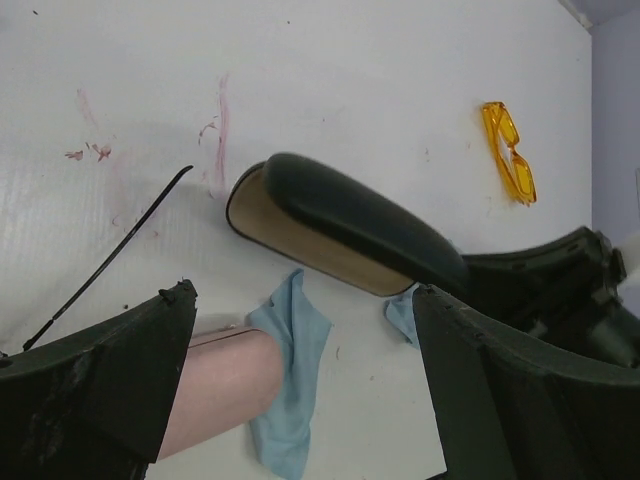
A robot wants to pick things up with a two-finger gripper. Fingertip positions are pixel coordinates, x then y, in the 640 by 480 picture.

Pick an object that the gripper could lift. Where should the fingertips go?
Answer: [[114, 217], [151, 240]]

